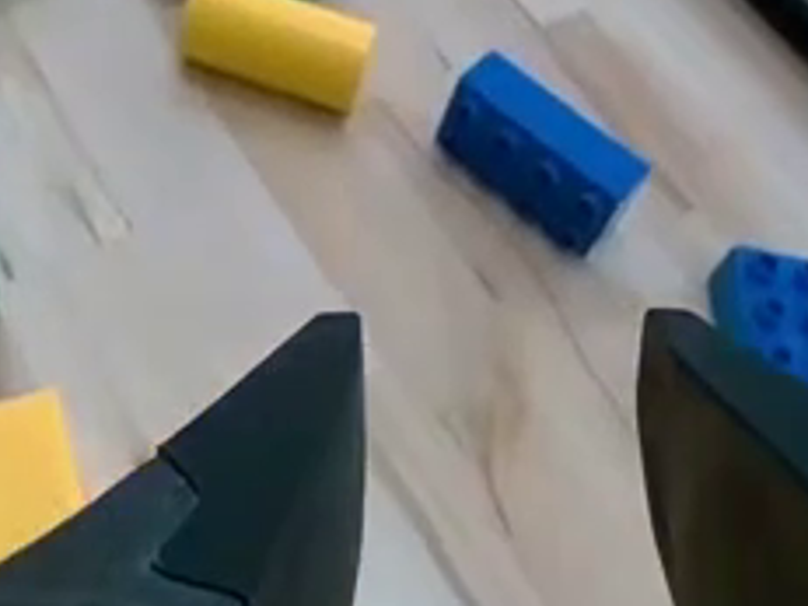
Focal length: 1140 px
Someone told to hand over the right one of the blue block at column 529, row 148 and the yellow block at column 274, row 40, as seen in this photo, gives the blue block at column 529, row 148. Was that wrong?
no
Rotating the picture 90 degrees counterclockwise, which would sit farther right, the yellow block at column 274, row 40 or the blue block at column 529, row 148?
the blue block
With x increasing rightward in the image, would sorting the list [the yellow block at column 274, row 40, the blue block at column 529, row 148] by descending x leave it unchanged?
no
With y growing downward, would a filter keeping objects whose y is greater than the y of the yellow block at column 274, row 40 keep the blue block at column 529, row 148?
yes
